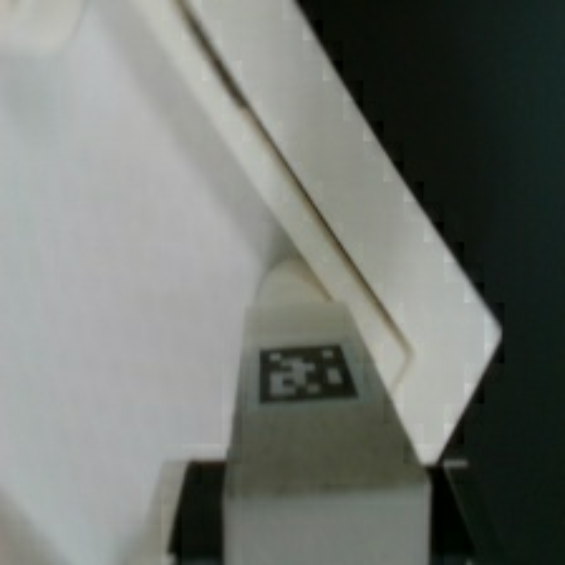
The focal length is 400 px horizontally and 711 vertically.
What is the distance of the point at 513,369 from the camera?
0.512ft

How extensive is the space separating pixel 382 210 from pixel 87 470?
126mm

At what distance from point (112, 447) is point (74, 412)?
1.6 centimetres

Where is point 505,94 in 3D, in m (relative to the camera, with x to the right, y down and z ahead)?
(0.078, -0.037, 0.142)

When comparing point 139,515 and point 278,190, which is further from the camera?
point 139,515

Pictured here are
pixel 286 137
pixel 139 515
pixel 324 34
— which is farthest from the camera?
pixel 139 515

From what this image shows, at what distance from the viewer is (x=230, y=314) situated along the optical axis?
0.149 metres

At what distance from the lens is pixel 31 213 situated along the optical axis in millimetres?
144

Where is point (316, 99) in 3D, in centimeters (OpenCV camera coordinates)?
(0.9, -2.9, 11.5)

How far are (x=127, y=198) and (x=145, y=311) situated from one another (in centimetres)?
2.4

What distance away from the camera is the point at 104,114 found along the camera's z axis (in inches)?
5.47

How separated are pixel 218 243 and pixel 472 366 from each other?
89 mm

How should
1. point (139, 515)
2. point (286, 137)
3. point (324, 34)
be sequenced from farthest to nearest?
point (139, 515)
point (324, 34)
point (286, 137)

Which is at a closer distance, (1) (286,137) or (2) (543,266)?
(1) (286,137)

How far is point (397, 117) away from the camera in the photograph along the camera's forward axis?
142mm

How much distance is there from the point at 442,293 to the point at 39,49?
0.141m

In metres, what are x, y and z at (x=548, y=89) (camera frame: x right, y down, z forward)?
(0.093, -0.038, 0.142)

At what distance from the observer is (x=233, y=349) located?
151 mm

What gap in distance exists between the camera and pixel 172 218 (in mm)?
144

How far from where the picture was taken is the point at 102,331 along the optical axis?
150 millimetres

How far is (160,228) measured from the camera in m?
0.145

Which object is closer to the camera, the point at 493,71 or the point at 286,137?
the point at 286,137
